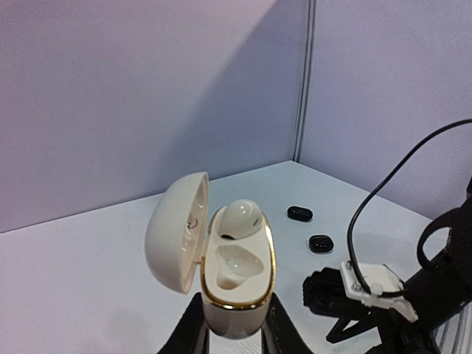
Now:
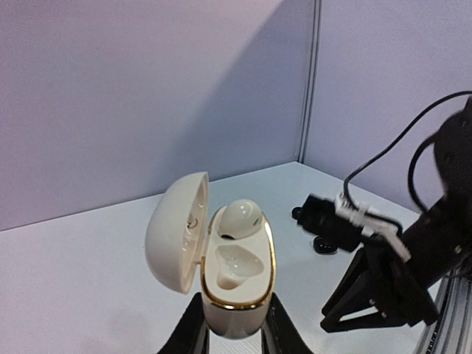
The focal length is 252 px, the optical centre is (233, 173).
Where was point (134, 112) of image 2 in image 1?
[130, 113]
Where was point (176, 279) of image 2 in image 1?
on the gripper
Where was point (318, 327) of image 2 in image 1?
[315, 324]
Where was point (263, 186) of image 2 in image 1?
[259, 185]
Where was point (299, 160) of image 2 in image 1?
[295, 159]
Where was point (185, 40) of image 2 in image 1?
[180, 41]
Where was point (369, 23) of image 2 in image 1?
[363, 23]
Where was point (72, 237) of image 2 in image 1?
[71, 239]
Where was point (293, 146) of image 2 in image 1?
[288, 145]
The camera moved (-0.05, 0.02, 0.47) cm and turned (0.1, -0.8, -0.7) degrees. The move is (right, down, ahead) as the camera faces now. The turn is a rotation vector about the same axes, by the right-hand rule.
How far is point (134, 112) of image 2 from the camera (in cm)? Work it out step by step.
Same point in image 1: (130, 113)
Lens distortion: too large to triangulate
Depth ≈ 58.1 cm
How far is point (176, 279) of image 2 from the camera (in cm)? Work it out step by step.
Same point in image 1: it moves with the camera, so can't triangulate
Depth ≈ 6.3 cm
